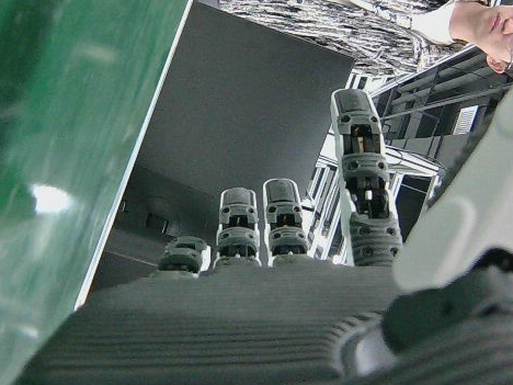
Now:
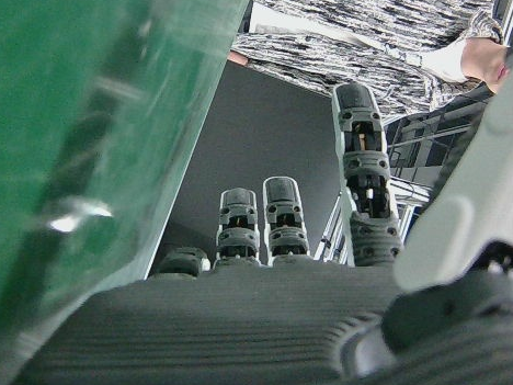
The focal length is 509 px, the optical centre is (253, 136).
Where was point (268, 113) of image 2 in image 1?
[258, 66]
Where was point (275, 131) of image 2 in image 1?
[266, 83]
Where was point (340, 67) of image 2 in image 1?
[331, 29]
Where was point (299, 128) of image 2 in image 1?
[290, 81]
